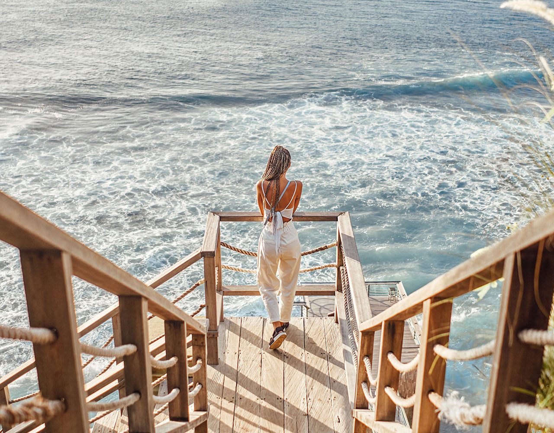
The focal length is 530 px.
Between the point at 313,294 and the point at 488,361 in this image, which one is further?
the point at 313,294

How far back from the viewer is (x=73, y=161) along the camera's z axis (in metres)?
17.0

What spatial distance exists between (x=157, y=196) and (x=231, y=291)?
1080cm

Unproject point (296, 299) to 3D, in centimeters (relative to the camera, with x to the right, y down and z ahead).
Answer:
(50, 209, 1341)

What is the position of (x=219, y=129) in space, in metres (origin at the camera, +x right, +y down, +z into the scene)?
(-2.14, -3.21, 19.67)

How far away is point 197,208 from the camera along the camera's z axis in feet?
48.5

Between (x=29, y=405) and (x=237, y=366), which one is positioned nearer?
(x=29, y=405)

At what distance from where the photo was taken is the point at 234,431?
3.67 m

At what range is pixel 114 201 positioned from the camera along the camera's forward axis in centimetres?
1488

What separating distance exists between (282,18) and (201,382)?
3713 cm

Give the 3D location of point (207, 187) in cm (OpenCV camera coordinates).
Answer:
(-204, -86, 1572)

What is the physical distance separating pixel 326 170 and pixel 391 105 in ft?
23.0

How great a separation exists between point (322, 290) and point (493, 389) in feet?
12.5

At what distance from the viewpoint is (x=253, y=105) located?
2205cm

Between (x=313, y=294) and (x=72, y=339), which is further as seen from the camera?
(x=313, y=294)

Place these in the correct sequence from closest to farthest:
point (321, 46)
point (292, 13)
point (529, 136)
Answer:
point (529, 136) < point (321, 46) < point (292, 13)

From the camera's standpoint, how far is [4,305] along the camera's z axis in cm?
1110

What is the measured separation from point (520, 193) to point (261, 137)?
58.2ft

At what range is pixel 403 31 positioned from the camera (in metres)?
33.9

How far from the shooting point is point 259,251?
4.22 m

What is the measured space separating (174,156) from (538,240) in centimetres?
1704

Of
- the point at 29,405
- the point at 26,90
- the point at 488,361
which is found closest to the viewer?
the point at 29,405

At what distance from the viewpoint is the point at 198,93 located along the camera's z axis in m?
23.1
